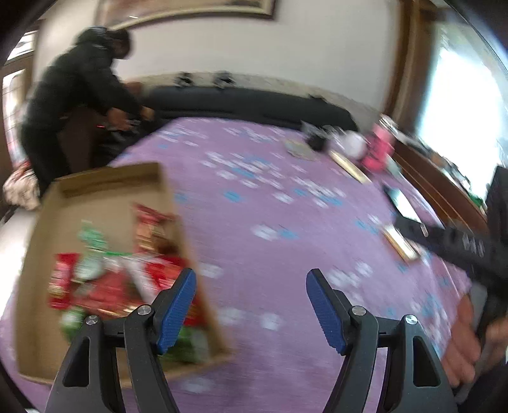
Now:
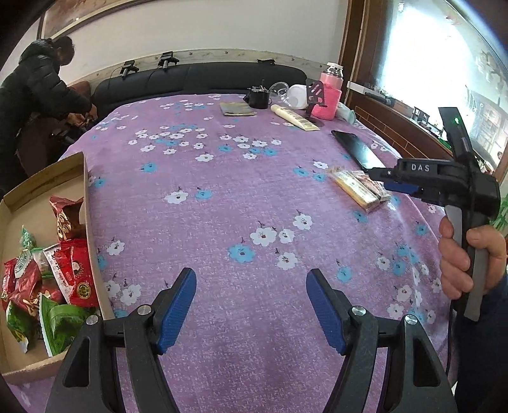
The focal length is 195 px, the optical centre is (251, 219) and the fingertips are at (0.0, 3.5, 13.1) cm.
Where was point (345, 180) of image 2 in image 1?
[393, 236]
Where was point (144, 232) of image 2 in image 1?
[239, 261]
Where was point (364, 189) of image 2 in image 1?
[406, 244]
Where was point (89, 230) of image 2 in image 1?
[187, 251]
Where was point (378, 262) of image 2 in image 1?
[412, 306]
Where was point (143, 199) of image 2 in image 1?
[232, 227]
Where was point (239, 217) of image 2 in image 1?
[320, 260]
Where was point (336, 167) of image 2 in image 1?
[386, 223]
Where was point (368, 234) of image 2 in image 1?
[408, 283]
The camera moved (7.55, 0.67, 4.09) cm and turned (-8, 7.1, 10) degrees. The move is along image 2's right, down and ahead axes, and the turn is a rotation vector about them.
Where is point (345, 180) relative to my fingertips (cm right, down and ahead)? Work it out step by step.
Same point in image 1: (393, 236)
Lens distortion: too large to triangulate
Depth ≈ 26.8 cm
Right of the camera ≈ 14.4 cm
Down from the camera ≈ -5.8 cm
From the fingertips = (right, down, depth) - fingertips = (14.4, -5.8, 26.8) - (0.0, 3.5, 13.1) = (14.4, -9.3, 13.7) cm
Between the fingers? no
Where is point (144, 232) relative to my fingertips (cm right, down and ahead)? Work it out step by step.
Same point in image 1: (239, 261)
Lens distortion: too large to triangulate
Depth ≈ 18.0 cm
Right of the camera ≈ -11.0 cm
Down from the camera ≈ 1.4 cm
From the fingertips = (right, down, depth) - fingertips = (-11.0, 1.4, 18.0) - (0.0, 3.5, 13.1) = (-11.0, -2.1, 4.9) cm
Between the fingers? no
